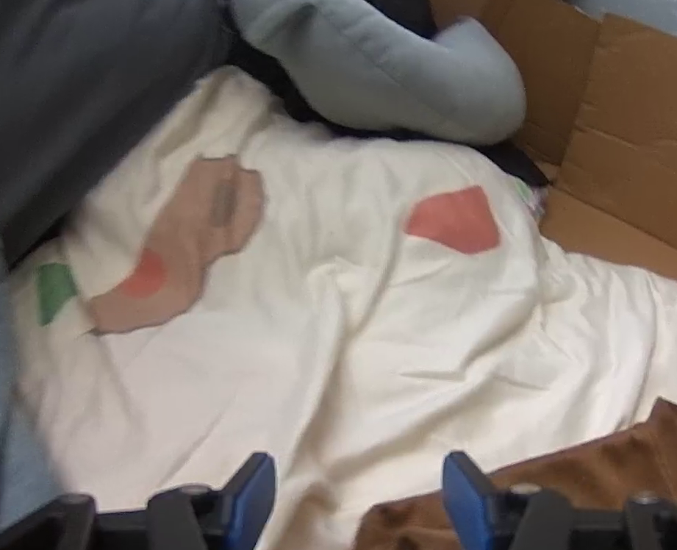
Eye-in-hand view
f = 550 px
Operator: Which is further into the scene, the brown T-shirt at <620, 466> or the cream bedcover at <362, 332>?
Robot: cream bedcover
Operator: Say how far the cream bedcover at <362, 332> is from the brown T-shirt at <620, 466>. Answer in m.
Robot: 0.163
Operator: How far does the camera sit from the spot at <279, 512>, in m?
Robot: 0.200
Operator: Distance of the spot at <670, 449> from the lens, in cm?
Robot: 24.8
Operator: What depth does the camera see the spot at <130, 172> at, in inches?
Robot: 14.0
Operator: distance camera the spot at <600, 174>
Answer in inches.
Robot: 22.2
